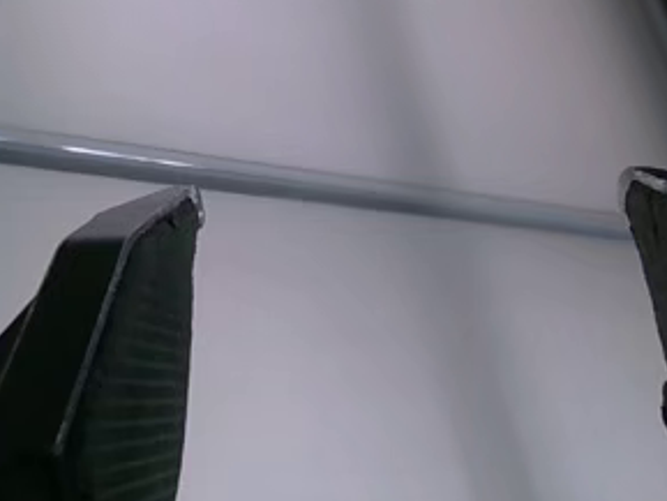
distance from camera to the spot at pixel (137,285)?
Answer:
about 8.0 centimeters
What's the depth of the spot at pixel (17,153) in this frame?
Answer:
about 93.8 centimeters
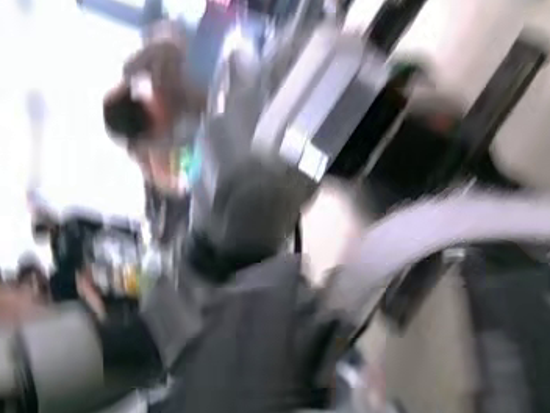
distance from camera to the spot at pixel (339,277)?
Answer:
about 9.3 centimeters
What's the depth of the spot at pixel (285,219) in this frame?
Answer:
about 32.2 centimeters
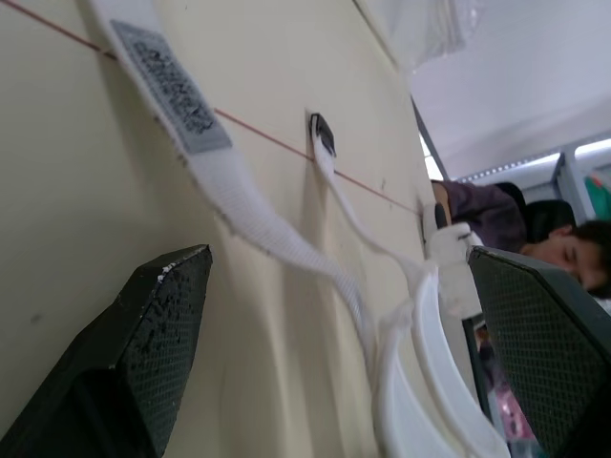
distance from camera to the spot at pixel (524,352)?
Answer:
about 7.5 centimeters
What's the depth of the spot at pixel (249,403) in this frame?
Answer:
about 9.9 centimeters
